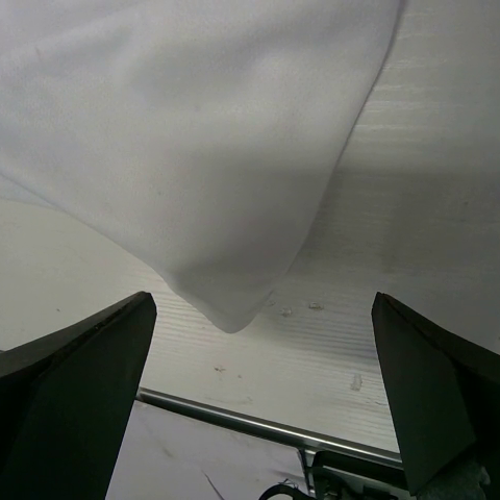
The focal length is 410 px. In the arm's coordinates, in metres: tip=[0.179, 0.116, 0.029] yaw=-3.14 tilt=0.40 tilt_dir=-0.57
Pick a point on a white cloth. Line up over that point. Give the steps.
White cloth: pixel (183, 125)
Where the gripper would land: (282, 266)
Offset right in the picture ≈ -0.036 m
Offset up in the picture ≈ 0.054 m
Picture right, in the arm's axes = (cos(yaw), sin(yaw)) = (cos(-3.14), sin(-3.14)) = (-1.000, -0.002)
Picture up, in the arm's axes = (-sin(yaw), cos(yaw)) = (0.002, -1.000)
Move = offset right × picture right + offset up × picture up = -0.036 × (-1.000, -0.002) + 0.054 × (0.002, -1.000) = (0.036, -0.054) m
New position = tip + move = (0.179, 0.116) + (0.036, -0.054) = (0.215, 0.062) m
Distance to move = √(0.036² + (-0.054)²) = 0.065 m
Lined up to begin with (within 0.02 m)? 0.065 ≥ 0.02, so no
